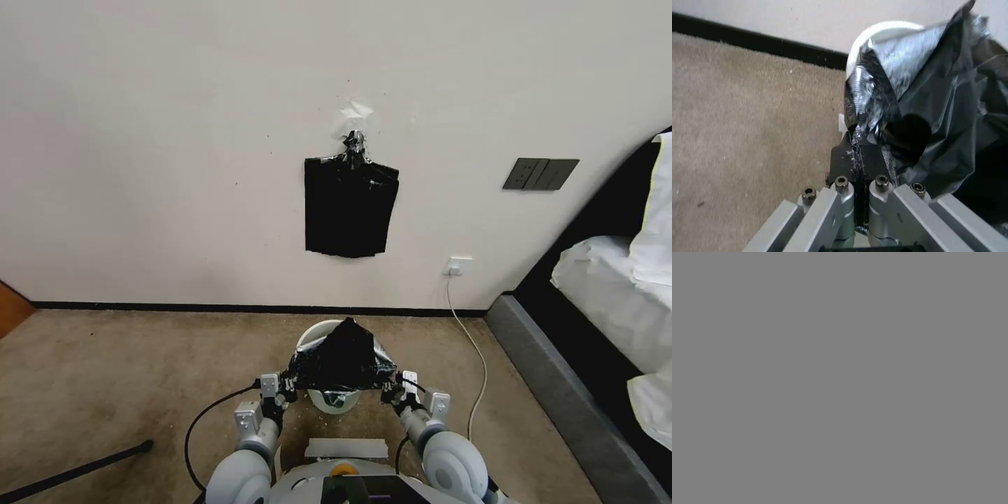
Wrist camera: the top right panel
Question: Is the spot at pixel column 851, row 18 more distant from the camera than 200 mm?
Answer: yes

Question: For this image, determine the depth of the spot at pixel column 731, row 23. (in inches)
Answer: It's 20.5 in away.

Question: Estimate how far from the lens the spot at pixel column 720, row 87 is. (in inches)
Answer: Roughly 18.7 in from the viewpoint.

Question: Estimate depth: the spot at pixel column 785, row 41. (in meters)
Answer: About 0.554 m.

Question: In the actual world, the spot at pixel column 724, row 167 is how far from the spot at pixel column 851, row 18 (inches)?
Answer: About 17.6 in, straight-line.

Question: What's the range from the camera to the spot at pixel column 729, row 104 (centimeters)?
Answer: It's 45.8 cm away.

